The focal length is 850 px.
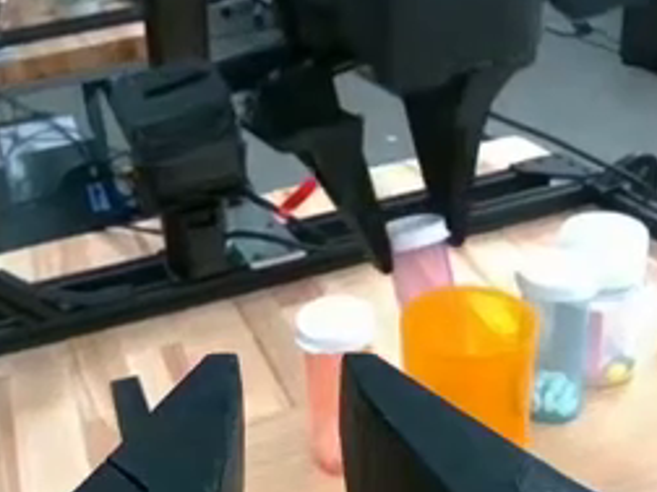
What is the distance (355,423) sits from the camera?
0.099 metres

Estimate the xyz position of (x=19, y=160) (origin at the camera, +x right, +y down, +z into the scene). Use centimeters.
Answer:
(-97.7, -27.3, 259.3)

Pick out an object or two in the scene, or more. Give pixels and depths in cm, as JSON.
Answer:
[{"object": "orange bottle", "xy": [467, 355], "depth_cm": 26.5}]

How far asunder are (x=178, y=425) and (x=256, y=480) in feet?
0.780

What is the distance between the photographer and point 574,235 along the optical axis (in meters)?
0.332

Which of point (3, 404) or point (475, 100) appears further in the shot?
point (3, 404)

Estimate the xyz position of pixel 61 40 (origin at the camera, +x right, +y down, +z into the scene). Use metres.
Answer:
(-0.503, -0.388, 1.552)

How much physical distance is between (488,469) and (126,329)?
63.0cm

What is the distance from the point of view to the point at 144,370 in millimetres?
624

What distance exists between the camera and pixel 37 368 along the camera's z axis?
636mm

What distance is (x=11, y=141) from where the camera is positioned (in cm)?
274.9

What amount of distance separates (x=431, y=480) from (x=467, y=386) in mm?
195

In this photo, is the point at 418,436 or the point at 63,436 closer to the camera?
the point at 418,436

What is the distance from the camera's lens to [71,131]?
9.011 ft

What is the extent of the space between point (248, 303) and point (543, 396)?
1.308 feet

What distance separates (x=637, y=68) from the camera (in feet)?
12.650

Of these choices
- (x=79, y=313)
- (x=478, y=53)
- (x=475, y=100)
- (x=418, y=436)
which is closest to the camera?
(x=418, y=436)

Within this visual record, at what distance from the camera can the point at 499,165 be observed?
88.5 cm
